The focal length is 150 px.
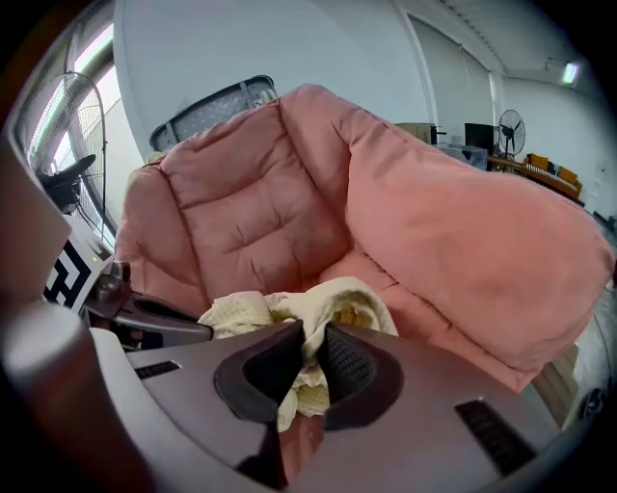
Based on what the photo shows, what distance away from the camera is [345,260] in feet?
1.035

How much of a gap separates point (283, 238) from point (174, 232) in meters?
0.277

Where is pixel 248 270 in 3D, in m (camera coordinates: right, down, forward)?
(-0.145, 0.052, 0.322)

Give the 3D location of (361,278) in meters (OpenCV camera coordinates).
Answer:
(0.096, 0.059, 0.266)

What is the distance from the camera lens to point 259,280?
320mm

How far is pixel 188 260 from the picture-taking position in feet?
0.950

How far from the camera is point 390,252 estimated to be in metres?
0.205

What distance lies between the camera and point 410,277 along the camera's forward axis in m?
0.177

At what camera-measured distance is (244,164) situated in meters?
0.322

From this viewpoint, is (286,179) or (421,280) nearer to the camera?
(421,280)

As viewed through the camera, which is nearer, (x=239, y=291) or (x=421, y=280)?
(x=421, y=280)

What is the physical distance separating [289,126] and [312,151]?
12.2 centimetres

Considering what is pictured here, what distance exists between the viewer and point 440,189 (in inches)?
5.12

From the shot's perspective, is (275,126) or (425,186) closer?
(425,186)

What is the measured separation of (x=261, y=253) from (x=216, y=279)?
126 mm

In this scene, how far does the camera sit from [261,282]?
1.052ft

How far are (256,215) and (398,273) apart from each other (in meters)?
0.324
